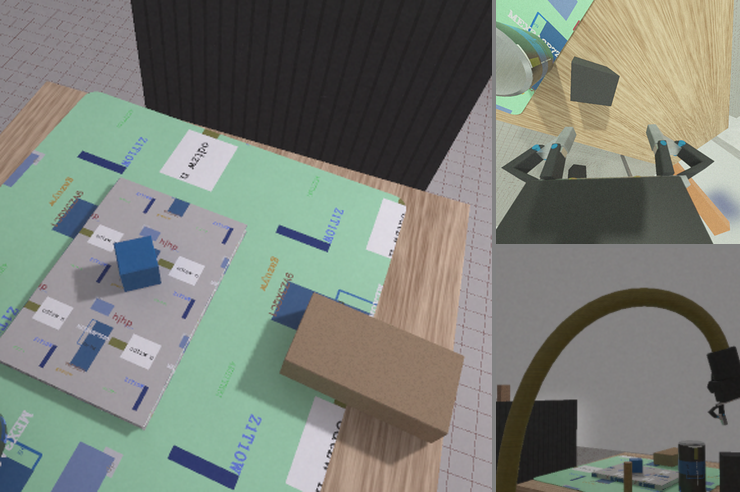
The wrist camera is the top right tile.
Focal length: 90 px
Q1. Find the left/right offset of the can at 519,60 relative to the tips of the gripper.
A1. Left by 0.085 m

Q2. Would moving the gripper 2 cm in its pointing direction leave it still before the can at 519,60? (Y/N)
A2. Y

